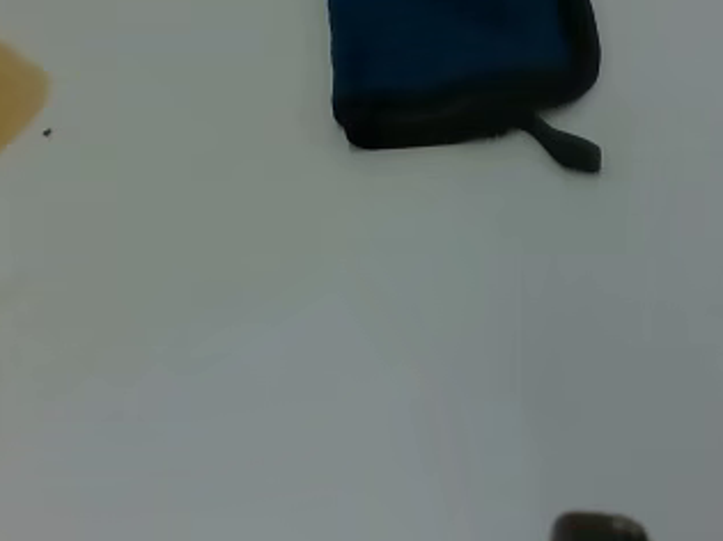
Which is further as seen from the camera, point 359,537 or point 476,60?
point 476,60

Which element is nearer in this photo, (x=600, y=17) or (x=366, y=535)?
(x=366, y=535)

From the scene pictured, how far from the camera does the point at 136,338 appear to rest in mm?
533

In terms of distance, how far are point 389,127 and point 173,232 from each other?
9.7 cm

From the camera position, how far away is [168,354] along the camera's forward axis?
52.8 cm

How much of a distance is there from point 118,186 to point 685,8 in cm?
24.7

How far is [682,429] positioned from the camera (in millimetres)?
494

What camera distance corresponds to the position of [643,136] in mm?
556

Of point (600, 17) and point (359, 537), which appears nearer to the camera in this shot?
point (359, 537)

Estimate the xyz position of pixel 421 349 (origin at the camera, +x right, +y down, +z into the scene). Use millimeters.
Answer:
(22, 29, 519)

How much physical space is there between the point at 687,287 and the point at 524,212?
68mm

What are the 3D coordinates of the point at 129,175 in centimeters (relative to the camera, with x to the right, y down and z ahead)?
(-9.5, -3.9, 57.1)

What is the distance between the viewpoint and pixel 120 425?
515mm

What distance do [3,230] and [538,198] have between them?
0.215 metres

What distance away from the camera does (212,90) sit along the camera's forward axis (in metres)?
0.588

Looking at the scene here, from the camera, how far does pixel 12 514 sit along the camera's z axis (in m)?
0.502

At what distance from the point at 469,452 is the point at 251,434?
0.079 m

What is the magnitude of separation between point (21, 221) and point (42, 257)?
0.068 ft

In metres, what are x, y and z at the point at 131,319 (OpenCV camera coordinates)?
(-0.089, 0.019, 0.537)

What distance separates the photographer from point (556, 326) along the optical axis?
0.519m

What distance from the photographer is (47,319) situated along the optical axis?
0.541m
